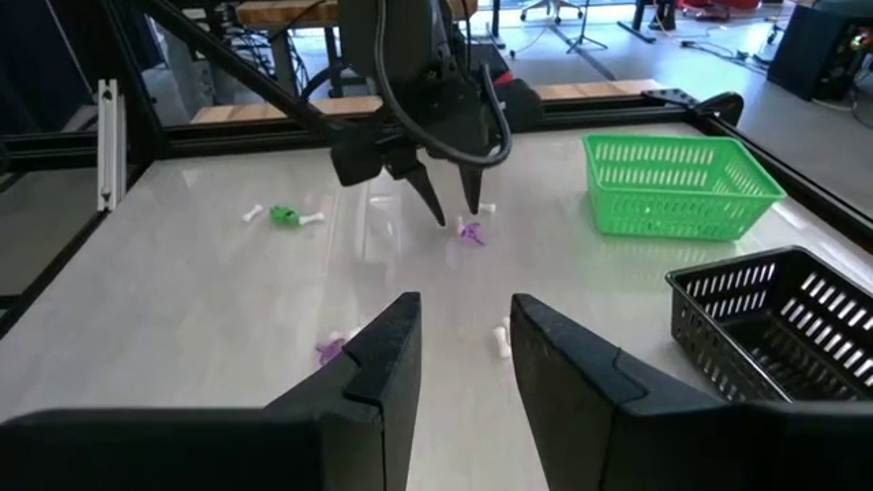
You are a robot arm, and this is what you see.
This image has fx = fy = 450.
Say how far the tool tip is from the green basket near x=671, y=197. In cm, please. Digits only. 33.2
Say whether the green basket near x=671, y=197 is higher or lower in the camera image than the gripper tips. higher
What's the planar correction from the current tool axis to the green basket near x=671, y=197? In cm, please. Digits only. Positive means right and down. (19.1, 4.0)
